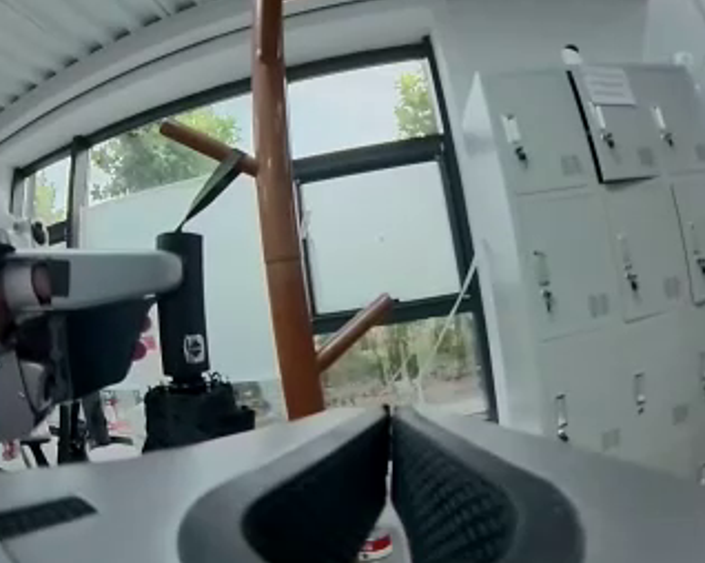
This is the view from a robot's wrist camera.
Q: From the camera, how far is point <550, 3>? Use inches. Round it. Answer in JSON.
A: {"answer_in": 52}
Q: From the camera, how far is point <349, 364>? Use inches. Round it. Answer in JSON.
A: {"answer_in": 73}
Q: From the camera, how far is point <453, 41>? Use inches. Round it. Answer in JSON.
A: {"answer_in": 56}
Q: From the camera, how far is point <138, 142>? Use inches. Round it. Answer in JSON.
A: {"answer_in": 82}
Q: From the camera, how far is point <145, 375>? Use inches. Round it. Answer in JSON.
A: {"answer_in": 53}
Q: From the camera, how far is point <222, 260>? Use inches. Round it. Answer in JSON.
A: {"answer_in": 75}
